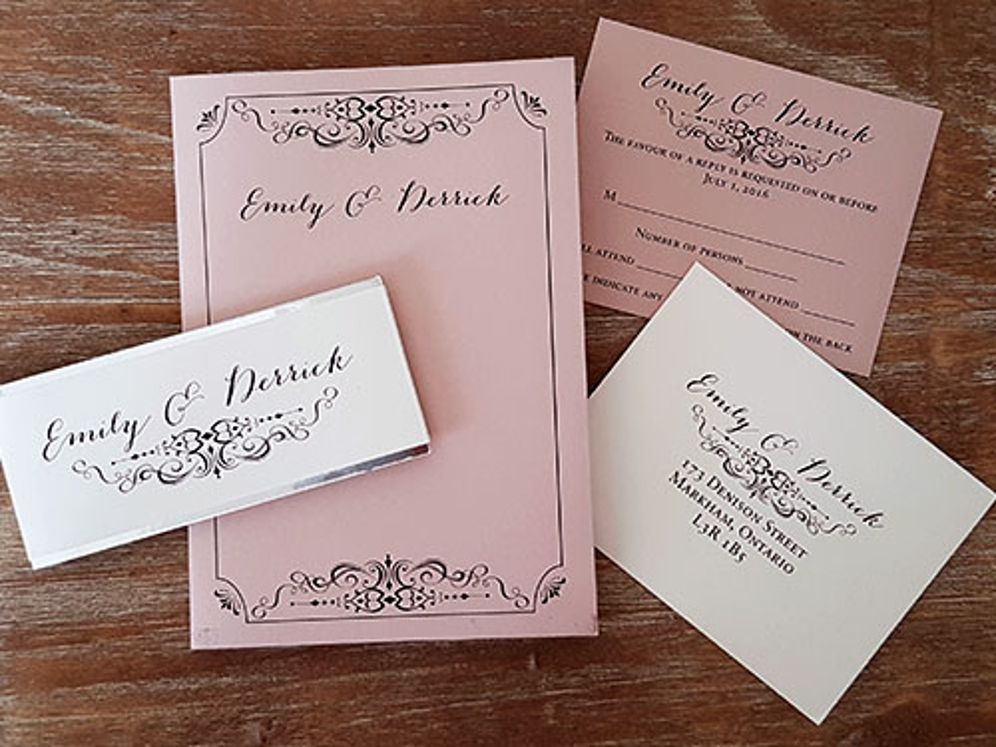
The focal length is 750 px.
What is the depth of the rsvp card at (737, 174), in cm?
24.5
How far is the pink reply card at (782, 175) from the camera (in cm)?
24.5
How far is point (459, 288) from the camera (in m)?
0.245
